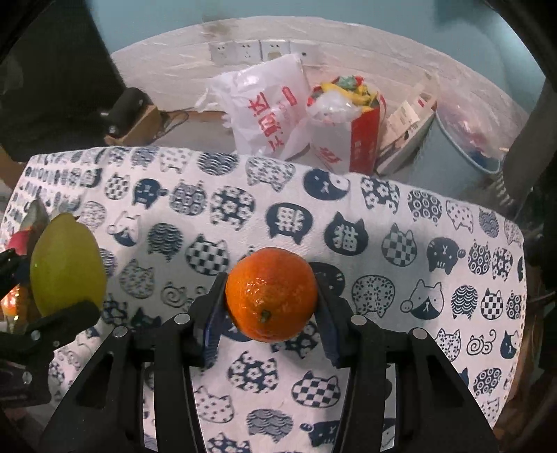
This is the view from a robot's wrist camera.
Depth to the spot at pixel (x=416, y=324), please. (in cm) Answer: Maybe 14.3 cm.
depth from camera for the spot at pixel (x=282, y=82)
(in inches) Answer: Around 19.0 in.
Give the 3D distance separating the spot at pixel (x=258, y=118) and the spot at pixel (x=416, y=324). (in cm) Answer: About 55.9 cm.
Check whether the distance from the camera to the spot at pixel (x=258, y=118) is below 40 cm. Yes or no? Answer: No.
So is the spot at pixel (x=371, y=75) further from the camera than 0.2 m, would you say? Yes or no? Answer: Yes.
